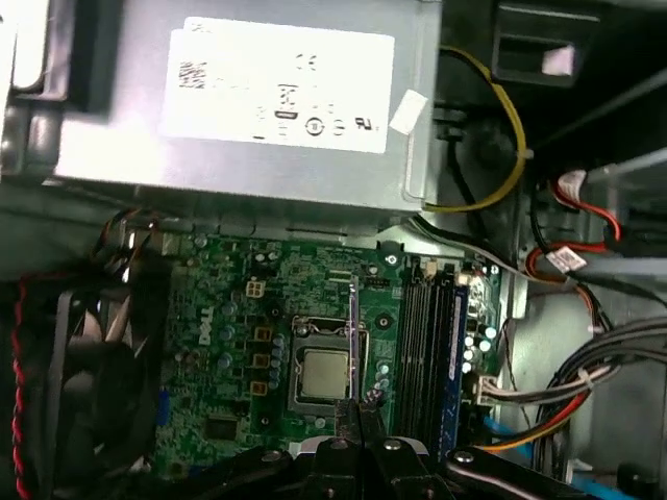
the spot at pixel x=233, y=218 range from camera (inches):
10
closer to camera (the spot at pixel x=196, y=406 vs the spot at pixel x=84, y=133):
spot at pixel x=84, y=133
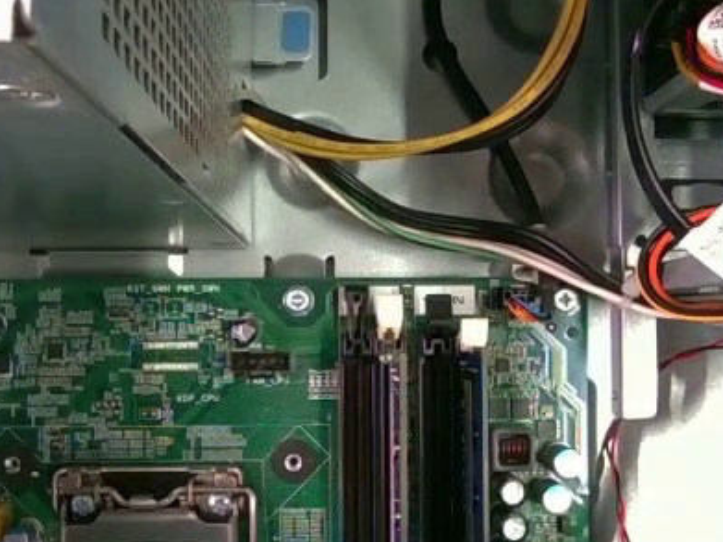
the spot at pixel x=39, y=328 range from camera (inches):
8
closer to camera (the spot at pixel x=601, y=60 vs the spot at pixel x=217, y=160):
spot at pixel x=217, y=160
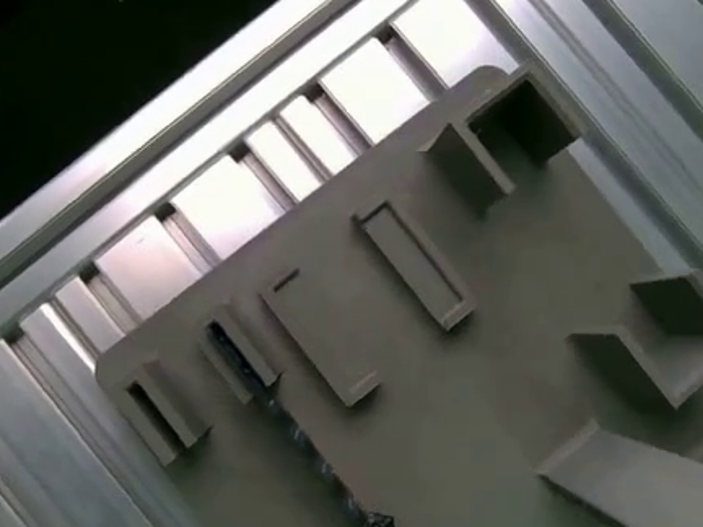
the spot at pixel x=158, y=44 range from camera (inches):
42
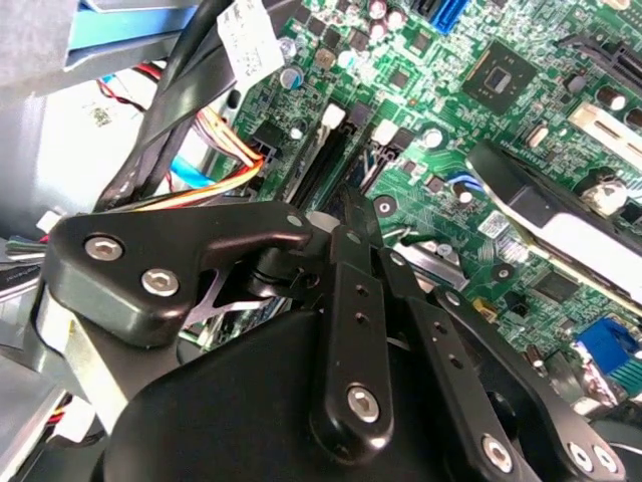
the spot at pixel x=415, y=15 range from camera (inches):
6
